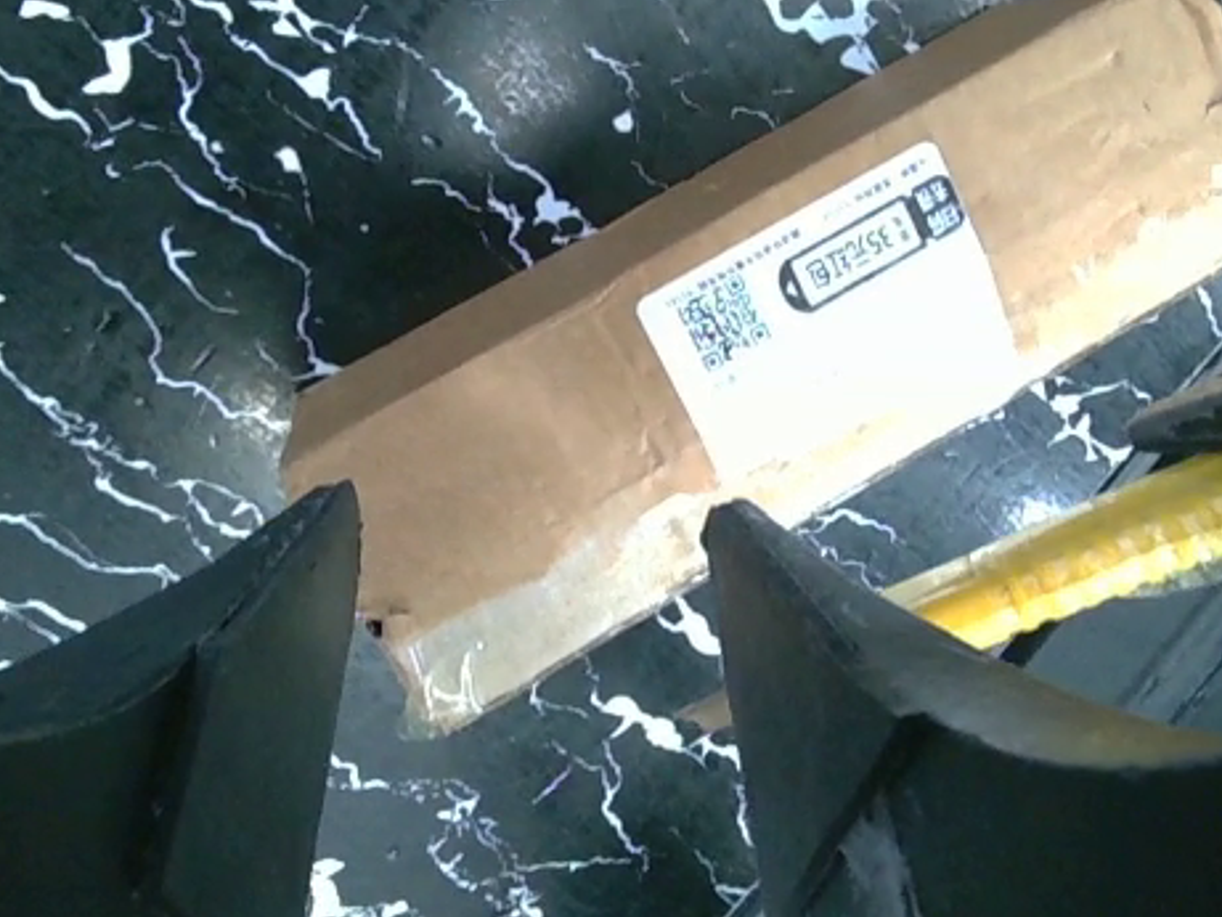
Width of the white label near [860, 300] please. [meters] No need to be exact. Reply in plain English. Edge to edge, the white label near [860, 300] spans 0.05 meters.
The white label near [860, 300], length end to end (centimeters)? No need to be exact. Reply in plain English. The span of the white label near [860, 300] along its longest direction is 8 centimeters.
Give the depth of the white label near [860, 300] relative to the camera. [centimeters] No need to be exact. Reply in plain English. From where the picture was taken, the white label near [860, 300] is about 23 centimeters away.
